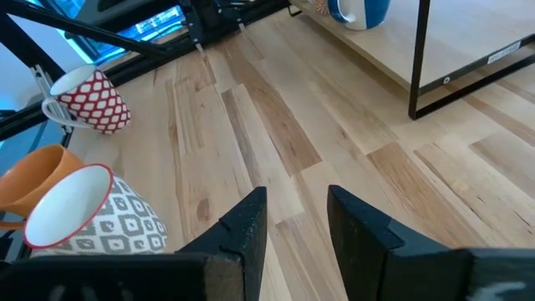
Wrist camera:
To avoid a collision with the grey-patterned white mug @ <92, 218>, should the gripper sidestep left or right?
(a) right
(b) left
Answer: a
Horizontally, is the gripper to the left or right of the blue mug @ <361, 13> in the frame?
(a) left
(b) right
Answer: a
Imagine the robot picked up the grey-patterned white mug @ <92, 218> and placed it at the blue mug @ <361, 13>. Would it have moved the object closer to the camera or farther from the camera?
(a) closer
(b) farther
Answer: b
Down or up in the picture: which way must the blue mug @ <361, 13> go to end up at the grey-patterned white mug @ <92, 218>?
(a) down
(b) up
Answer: a
